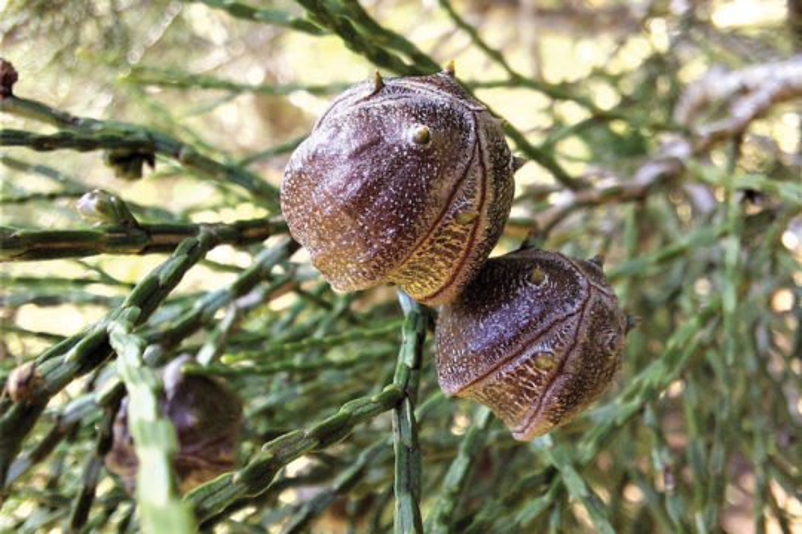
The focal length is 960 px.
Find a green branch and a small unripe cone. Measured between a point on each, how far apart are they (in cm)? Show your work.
Green branch: pixel (333, 435), depth: about 5.6 cm
Small unripe cone: pixel (532, 338), depth: about 5.6 cm
Offset across the image: about 1.3 cm
Depth offset = 5.6 - 5.6 = 0.0 cm
Distance = sqrt(offset across the image^2 + depth offset^2) = sqrt(1.3^2 + 0.0^2) = 1.3 cm
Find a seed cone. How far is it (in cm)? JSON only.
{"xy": [400, 186], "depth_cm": 5.2}
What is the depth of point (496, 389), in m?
0.06
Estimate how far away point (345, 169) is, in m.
0.05
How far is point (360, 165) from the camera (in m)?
0.05
